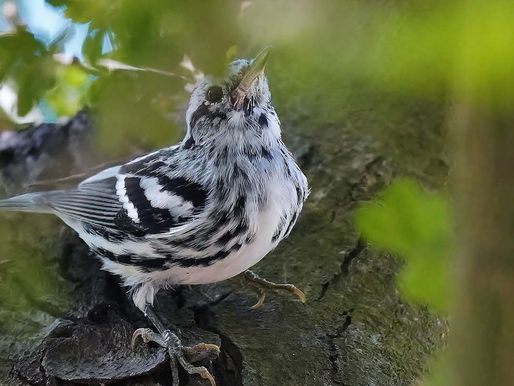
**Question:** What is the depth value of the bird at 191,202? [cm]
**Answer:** The bird at 191,202 sits about 15.3 cm away.

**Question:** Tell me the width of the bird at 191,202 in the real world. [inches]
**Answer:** That'd be about 2.1 in.

